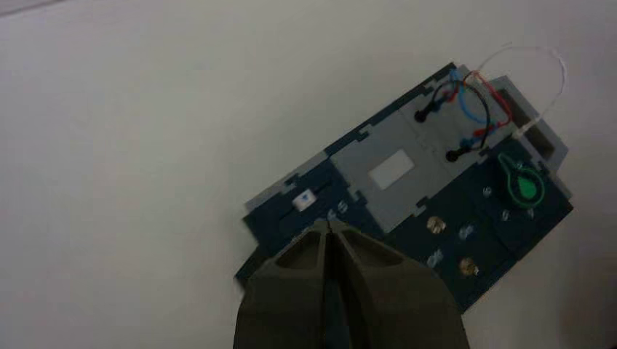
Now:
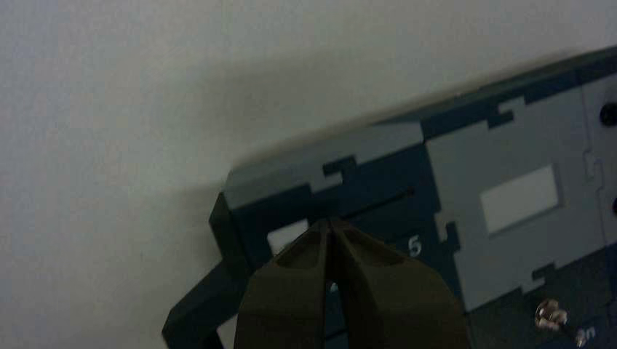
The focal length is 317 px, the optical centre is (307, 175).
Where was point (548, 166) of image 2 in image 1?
[401, 149]
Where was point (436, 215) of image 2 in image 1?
[348, 189]
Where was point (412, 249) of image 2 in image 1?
[342, 208]
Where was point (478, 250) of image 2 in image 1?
[379, 200]
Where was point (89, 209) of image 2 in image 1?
[180, 256]
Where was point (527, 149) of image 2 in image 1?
[384, 145]
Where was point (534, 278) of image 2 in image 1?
[418, 207]
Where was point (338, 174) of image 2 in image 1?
[293, 183]
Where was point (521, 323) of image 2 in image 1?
[422, 233]
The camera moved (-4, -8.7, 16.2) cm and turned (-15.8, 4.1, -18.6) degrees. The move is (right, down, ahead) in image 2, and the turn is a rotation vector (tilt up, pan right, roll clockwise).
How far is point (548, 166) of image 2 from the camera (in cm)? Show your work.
Match in image 1: (401, 149)
Lens distortion: small
With the camera's turn undone = (401, 149) rotated by (15.8, -4.1, 18.6) degrees = (399, 89)
Disparity in x = 399 - 548 = -149 px
Pixels from centre = 399 - 307 = 92 px
Depth = (focal length * move right - pixels from centre * move ahead) / disparity = (317 * (-4) - 92 * 16.2) / (-149) = (-1268 - 1490.4) / (-149) = -2758.4 / (-149) = 18.5 cm
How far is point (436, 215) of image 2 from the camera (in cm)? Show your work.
Match in image 1: (348, 189)
Lens distortion: small
With the camera's turn undone = (348, 189) rotated by (15.8, -4.1, 18.6) degrees = (334, 111)
Disparity in y = 111 - 215 = -104 px
Pixels from centre = 111 - 175 = -64 px
Depth = (focal length * move down - pixels from centre * move ahead) / disparity = (317 * (-8.7) - (-64) * 16.2) / (-104) = (-2757.9 - (-1036.8)) / (-104) = -1721.1 / (-104) = 16.5 cm
